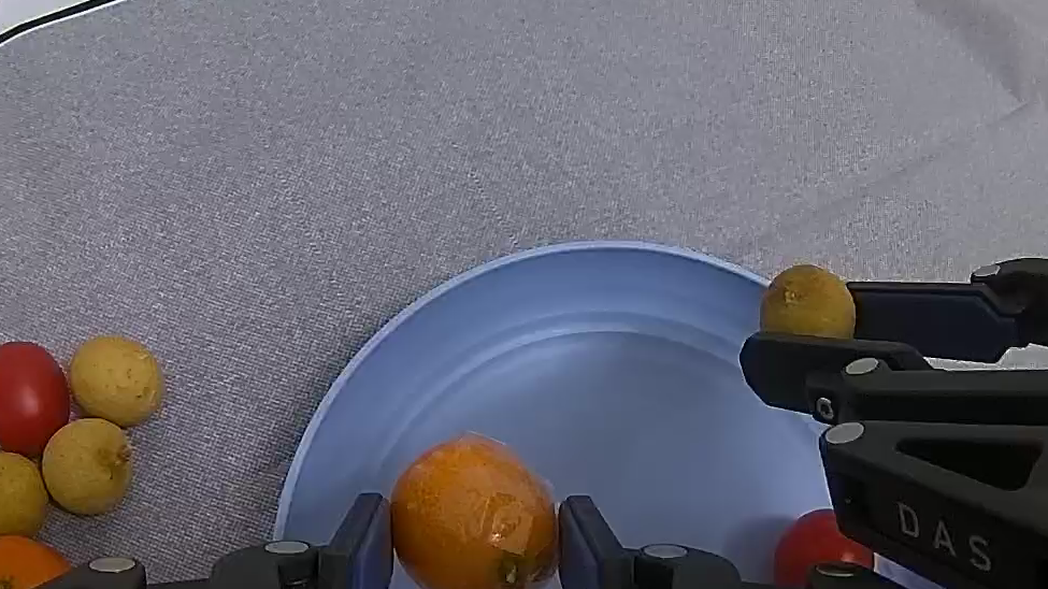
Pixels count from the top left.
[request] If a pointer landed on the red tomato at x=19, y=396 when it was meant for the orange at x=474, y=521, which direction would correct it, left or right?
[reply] right
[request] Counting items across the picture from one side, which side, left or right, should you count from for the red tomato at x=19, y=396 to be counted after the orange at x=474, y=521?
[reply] right
